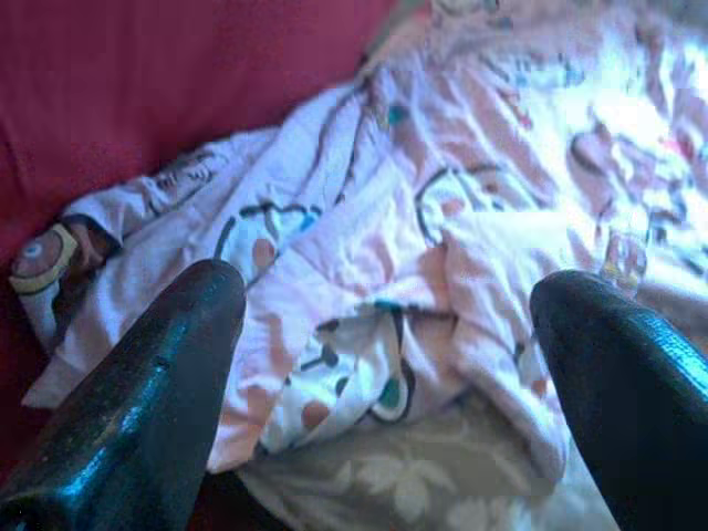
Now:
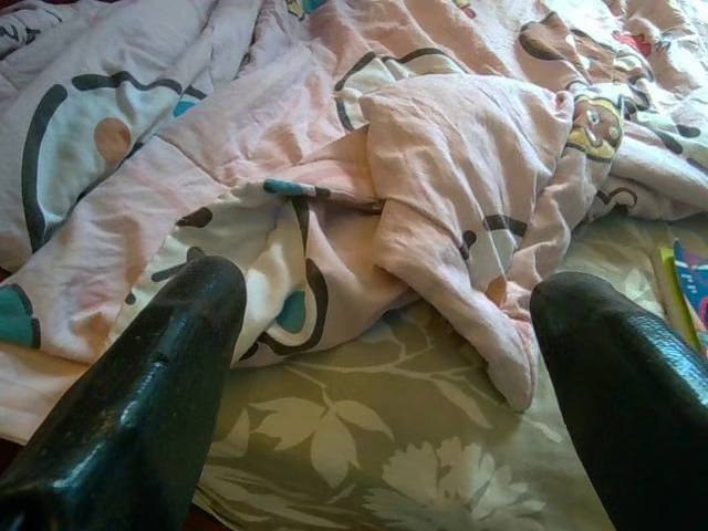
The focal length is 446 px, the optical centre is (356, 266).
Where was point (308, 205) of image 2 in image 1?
[402, 316]
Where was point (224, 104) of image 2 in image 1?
[336, 222]
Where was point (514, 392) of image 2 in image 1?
[549, 467]
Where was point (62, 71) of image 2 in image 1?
[234, 205]
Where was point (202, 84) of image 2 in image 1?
[319, 202]
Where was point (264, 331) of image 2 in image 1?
[370, 407]
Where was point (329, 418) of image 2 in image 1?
[409, 472]
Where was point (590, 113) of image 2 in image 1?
[621, 248]
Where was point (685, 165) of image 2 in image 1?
[703, 287]
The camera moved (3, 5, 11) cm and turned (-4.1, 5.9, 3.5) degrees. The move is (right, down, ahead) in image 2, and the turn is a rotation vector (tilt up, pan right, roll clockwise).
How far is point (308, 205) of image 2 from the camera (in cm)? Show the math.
Match in image 1: (402, 316)
Lens distortion: small
Corrected for the turn = (402, 316) rotated by (4.1, -5.9, -3.5) degrees = (358, 282)
Disparity in y = 282 - 205 = 77 px
Pixels from centre = 282 - 266 = 16 px
Depth = (focal length · move down - pixels from centre · move ahead) / disparity = (446 · 5 - 16 · 11) / 77 = (2230 - 176) / 77 = 2054 / 77 = 26.7 cm
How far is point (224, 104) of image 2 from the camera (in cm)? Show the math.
Match in image 1: (336, 222)
Lens distortion: small
Corrected for the turn = (336, 222) rotated by (4.1, -5.9, -3.5) degrees = (285, 192)
Disparity in y = 192 - 104 = 88 px
Pixels from centre = 192 - 266 = -74 px
Depth = (focal length · move down - pixels from centre · move ahead) / disparity = (446 · 5 - (-74) · 11) / 88 = (2230 - (-814)) / 88 = 3044 / 88 = 34.6 cm
